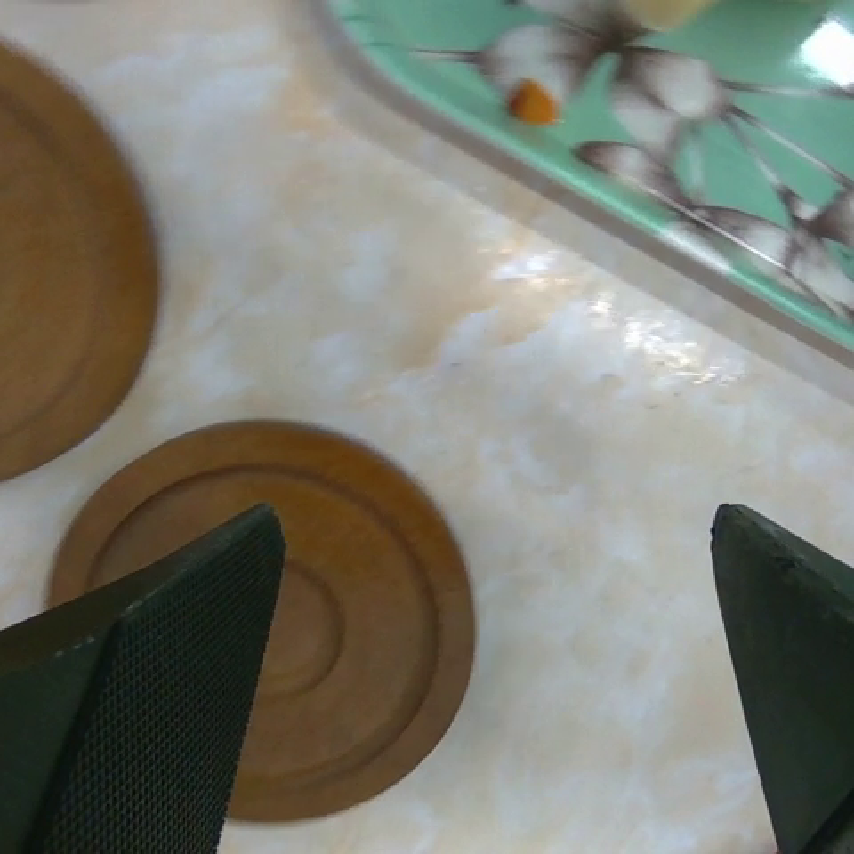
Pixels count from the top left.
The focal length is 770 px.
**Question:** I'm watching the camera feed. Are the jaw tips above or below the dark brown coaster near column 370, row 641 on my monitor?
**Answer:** above

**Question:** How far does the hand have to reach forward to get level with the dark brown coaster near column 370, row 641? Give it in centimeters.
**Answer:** around 0.7 centimeters

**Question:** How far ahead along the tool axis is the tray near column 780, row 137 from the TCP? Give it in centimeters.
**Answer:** around 10.1 centimeters

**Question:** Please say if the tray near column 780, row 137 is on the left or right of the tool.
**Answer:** right

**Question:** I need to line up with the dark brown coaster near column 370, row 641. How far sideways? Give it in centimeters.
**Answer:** left 3.4 centimeters

